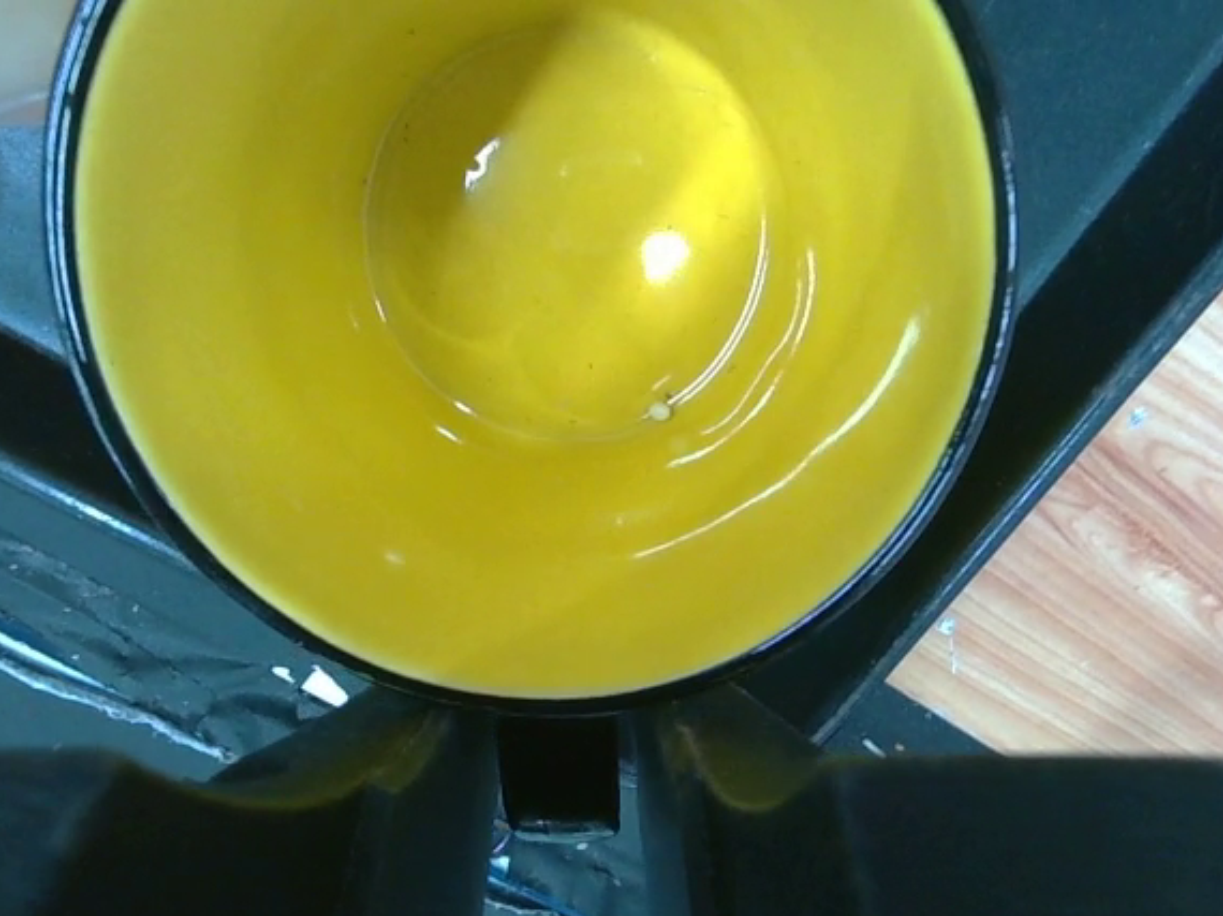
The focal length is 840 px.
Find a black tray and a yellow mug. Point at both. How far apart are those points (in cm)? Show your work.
Black tray: pixel (1153, 108), depth ≈ 14.6 cm
Yellow mug: pixel (548, 344), depth ≈ 12.1 cm
Difference in the image plane ≈ 11.6 cm
Depth difference = 14.6 − 12.1 = 2.5 cm
Total distance = √(difference in the image plane² + depth difference²) = √(11.6² + 2.5²) = 11.9 cm
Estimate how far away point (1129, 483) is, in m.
0.175
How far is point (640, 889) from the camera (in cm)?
21.7
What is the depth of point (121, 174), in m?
0.078
